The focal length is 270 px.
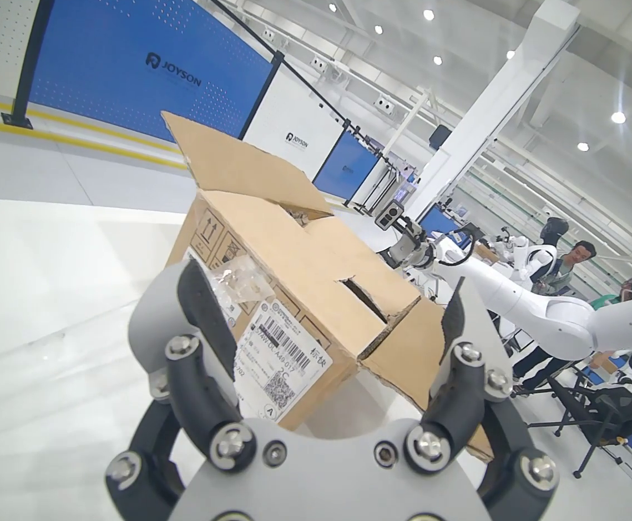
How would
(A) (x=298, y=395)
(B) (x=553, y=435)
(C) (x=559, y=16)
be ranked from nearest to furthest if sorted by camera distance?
(A) (x=298, y=395), (B) (x=553, y=435), (C) (x=559, y=16)

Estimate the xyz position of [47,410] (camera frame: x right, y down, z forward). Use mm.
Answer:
(-214, 119, 201)

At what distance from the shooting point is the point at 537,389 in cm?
254.3

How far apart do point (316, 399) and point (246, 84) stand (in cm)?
259.6

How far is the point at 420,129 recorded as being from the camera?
582.4 centimetres

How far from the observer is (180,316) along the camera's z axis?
8.2 cm

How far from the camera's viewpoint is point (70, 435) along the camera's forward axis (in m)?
0.197

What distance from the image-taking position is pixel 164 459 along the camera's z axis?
0.230 ft

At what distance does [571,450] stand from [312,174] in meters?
4.151

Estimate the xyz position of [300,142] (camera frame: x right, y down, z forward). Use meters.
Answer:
(-0.176, -1.346, 3.058)

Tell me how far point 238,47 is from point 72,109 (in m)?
1.182

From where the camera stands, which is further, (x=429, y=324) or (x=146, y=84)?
(x=146, y=84)

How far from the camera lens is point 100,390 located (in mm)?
233

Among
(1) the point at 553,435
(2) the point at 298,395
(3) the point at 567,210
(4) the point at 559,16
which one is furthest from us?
(3) the point at 567,210

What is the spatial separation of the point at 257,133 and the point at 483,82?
5261mm

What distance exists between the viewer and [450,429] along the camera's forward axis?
61 mm

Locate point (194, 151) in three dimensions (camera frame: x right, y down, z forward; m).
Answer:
(-0.141, -0.127, 0.312)

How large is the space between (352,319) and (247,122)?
8.749 feet

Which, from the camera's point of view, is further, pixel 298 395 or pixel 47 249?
pixel 47 249

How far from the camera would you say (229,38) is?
188.4 cm

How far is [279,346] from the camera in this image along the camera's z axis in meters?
0.238

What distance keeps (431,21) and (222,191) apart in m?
6.902

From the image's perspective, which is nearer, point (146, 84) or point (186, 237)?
point (186, 237)
